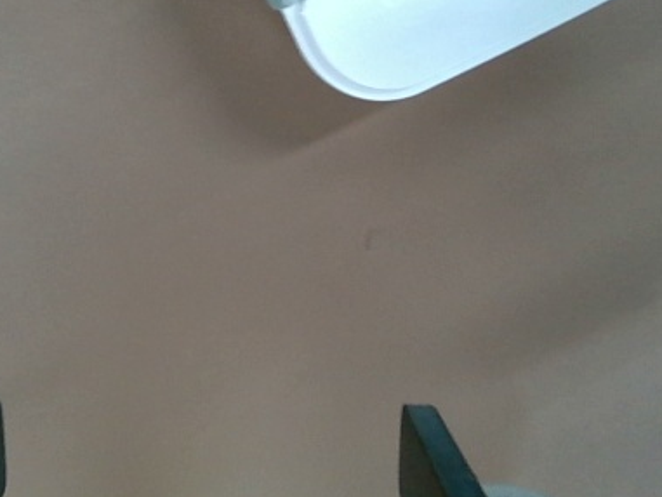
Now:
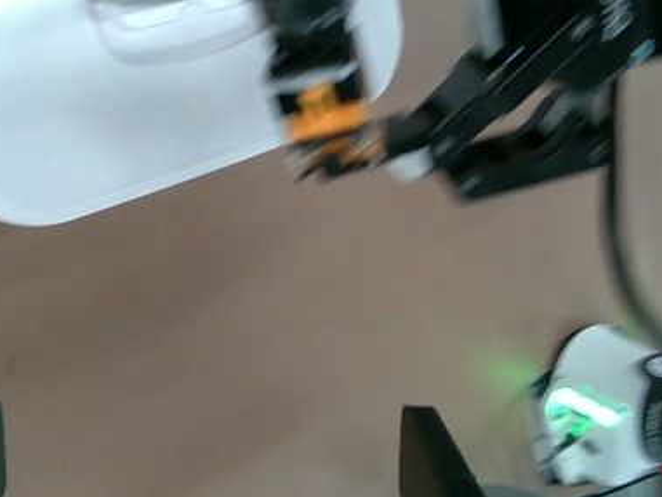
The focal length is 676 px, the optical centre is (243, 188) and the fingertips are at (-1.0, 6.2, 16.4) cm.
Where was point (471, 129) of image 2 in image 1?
out of view
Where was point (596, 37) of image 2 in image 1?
out of view
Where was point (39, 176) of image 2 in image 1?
[393, 54]
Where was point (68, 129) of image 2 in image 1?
[413, 8]
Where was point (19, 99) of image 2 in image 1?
out of view
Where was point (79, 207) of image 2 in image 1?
[436, 75]
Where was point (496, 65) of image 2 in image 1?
out of view
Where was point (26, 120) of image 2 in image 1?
[376, 7]
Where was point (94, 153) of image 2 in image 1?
[439, 26]
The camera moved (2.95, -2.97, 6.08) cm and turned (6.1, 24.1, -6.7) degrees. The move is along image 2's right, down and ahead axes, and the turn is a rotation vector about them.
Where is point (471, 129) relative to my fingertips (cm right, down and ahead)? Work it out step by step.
Same point in image 1: out of view, so can't triangulate
Depth by eye ≈ 22.6 cm
Right of the camera = (x - centre x) * depth / focal length = (471 - 243) * 22.6 / 676 = 7.6 cm
Down from the camera = (y - centre y) * depth / focal length = (129 - 188) * 22.6 / 676 = -2.0 cm
Offset = (right, down, depth) - fingertips = (7.6, -2.0, 22.6) - (-1.0, 6.2, 16.4) = (8.6, -8.2, 6.2) cm
Would closing now pinch that exact spot? no
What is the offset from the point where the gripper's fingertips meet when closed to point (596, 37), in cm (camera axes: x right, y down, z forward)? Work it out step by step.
Same point in image 1: out of view, so can't triangulate
Depth by eye ≈ 20.4 cm
Right of the camera ≈ 10.8 cm
Down from the camera ≈ -4.6 cm
Offset = (right, down, depth) - fingertips = (10.8, -4.6, 20.4) - (-1.0, 6.2, 16.4) = (11.8, -10.8, 4.0) cm
Would closing now pinch that exact spot? no
